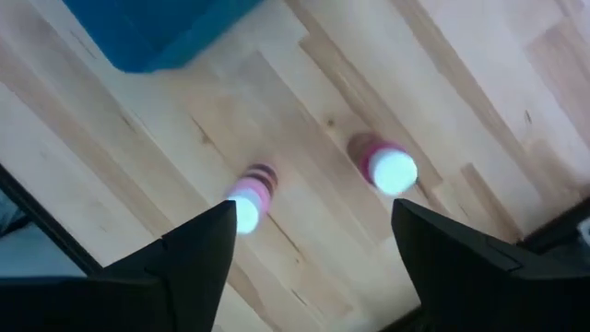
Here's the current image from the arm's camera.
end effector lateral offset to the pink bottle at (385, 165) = right 1.8 inches
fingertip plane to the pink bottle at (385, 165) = 3.0 inches
